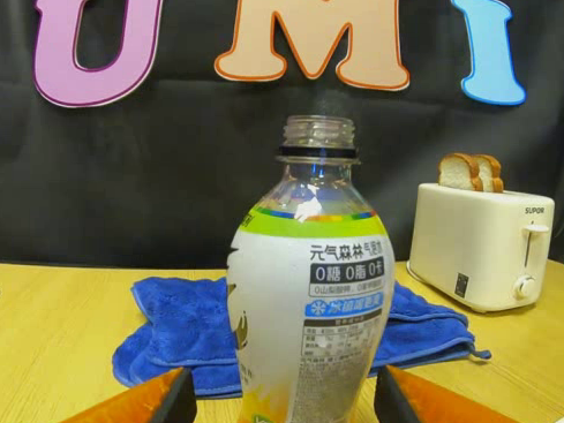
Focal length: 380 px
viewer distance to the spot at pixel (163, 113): 55.2 cm.
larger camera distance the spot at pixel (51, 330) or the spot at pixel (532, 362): The spot at pixel (51, 330).
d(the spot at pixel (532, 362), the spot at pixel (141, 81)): 66.7 cm.
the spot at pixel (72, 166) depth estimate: 54.4 cm.
